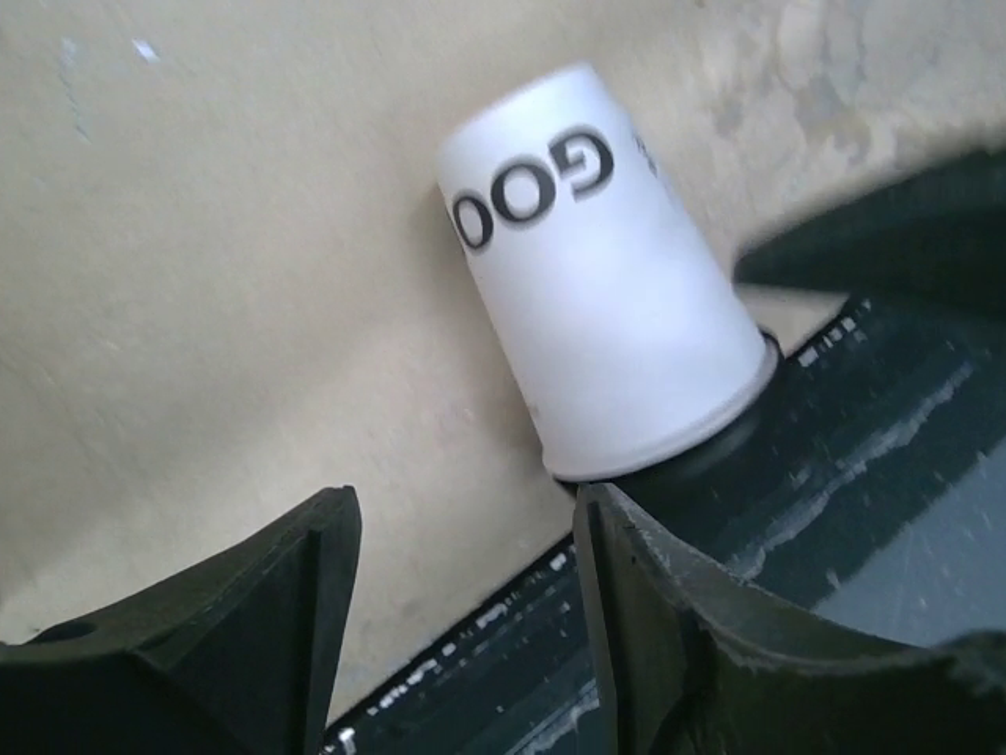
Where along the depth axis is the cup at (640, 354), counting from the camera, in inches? It's roughly 7.8in from the lens.
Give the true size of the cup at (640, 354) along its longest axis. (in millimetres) That's around 115mm.
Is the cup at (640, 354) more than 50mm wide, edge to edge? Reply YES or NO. YES
